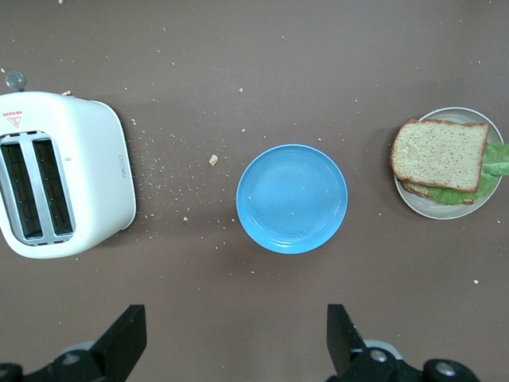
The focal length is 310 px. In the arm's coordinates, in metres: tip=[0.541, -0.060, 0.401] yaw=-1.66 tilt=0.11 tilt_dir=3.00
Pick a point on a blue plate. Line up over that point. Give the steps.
Blue plate: pixel (292, 195)
Where the gripper would land: (252, 185)
Gap right in the image ≈ 0.071 m
Gap up in the image ≈ -0.021 m
Image right, in the arm's axes = (cos(yaw), sin(yaw)) = (cos(-1.66), sin(-1.66)) = (-0.089, -0.996)
Image up, in the arm's axes = (-sin(yaw), cos(yaw)) = (0.996, -0.089)
Move = gap right × image right + gap up × image up = 0.071 × (-0.089, -0.996) + (-0.021) × (0.996, -0.089) = (-0.027, -0.069) m
Goal = tip + move = (0.541, -0.060) + (-0.027, -0.069) = (0.514, -0.129) m
Length of the move = √((-0.027)² + (-0.069)²) = 0.074 m
Already lined up (within 0.02 m)? 0.074 ≥ 0.02, so no
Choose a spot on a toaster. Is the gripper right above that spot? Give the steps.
Toaster: pixel (67, 186)
Where the gripper would land: (252, 185)
Gap right in the image ≈ -0.235 m
Gap up in the image ≈ 0.030 m
Image right, in the arm's axes = (cos(yaw), sin(yaw)) = (cos(-1.66), sin(-1.66)) = (-0.089, -0.996)
Image up, in the arm's axes = (-sin(yaw), cos(yaw)) = (0.996, -0.089)
Move = gap right × image right + gap up × image up = -0.235 × (-0.089, -0.996) + 0.030 × (0.996, -0.089) = (0.051, 0.231) m
Goal = tip + move = (0.541, -0.060) + (0.051, 0.231) = (0.592, 0.171) m
Length of the move = √(0.051² + 0.231²) = 0.237 m
Lined up (within 0.02 m)? 0.237 ≥ 0.02, so no
